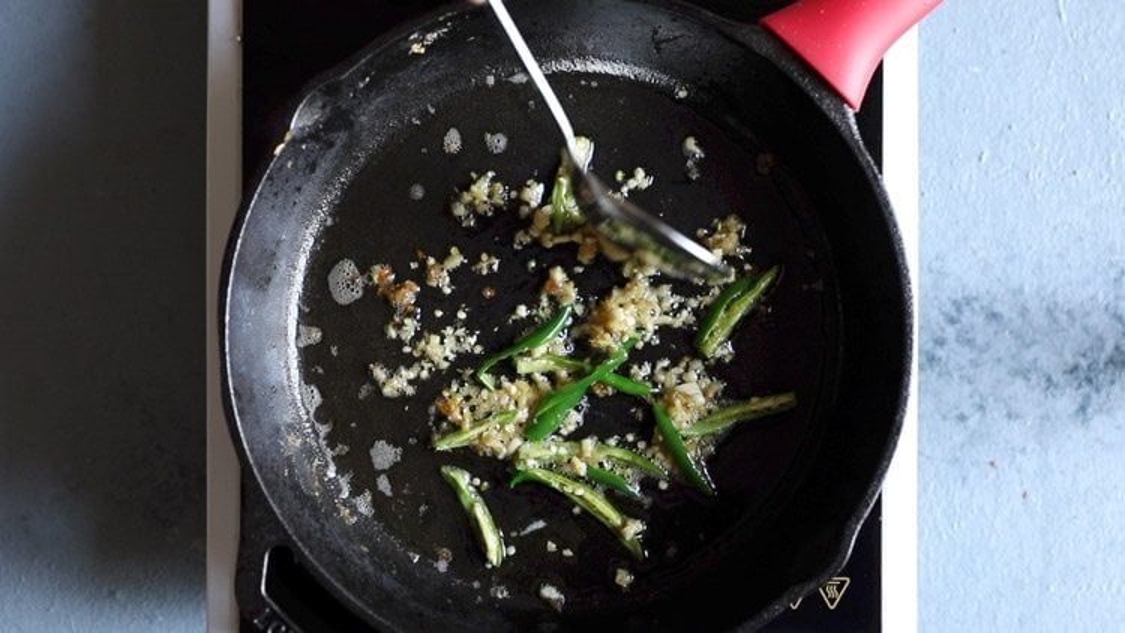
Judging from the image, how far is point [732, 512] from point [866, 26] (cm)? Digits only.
19.5
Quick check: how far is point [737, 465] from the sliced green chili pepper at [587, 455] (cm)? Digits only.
5.9
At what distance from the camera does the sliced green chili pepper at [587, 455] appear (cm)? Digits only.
69.6
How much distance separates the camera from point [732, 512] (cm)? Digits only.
70.5
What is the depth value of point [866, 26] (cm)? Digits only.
63.2
